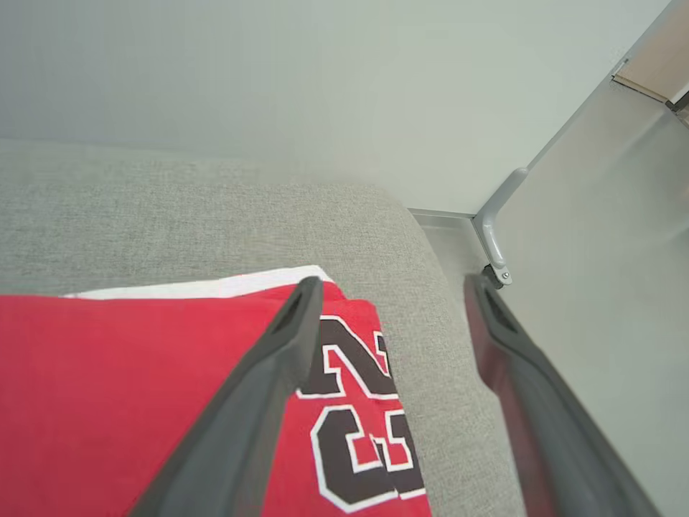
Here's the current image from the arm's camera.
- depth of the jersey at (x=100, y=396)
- Approx. 0.140 m.
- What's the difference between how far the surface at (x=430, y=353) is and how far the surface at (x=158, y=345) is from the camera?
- Approx. 0.096 m.
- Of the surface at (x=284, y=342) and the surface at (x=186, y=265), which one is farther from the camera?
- The surface at (x=186, y=265).
